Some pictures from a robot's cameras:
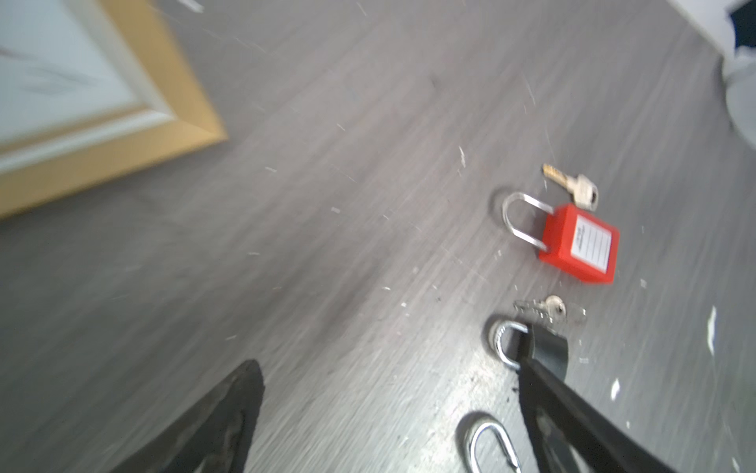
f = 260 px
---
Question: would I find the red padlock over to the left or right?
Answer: Right

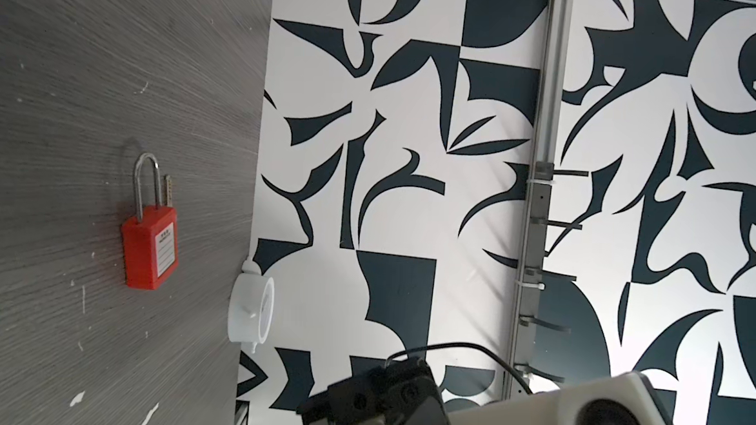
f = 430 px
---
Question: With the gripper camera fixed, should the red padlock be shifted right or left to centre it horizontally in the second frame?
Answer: Right

